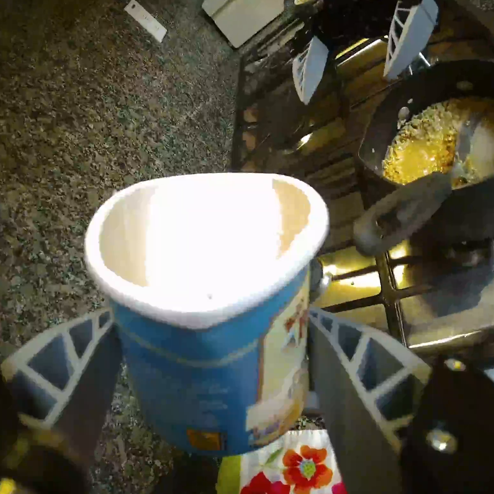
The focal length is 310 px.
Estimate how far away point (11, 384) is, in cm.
6.0
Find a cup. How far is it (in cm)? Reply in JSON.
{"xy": [198, 258], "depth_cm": 15.1}
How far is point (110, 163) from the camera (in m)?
0.483
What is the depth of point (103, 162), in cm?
47.2
